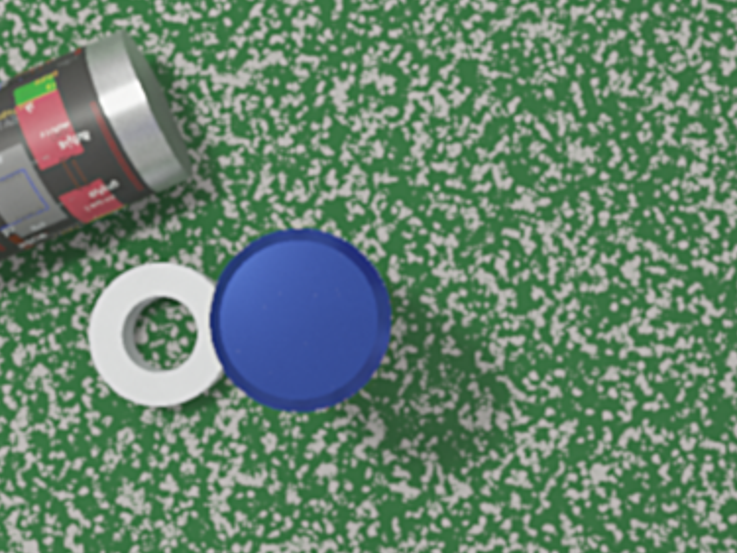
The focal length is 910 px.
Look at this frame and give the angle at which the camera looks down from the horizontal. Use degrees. roughly 88 deg
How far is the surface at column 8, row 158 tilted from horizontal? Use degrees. roughly 11 deg
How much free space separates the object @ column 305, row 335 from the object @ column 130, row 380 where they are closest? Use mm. roughly 11 mm
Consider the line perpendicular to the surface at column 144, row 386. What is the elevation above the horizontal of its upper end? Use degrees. roughly 90 deg
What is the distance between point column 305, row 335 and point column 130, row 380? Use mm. roughly 142 mm
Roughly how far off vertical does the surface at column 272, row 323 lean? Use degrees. roughly 90 deg
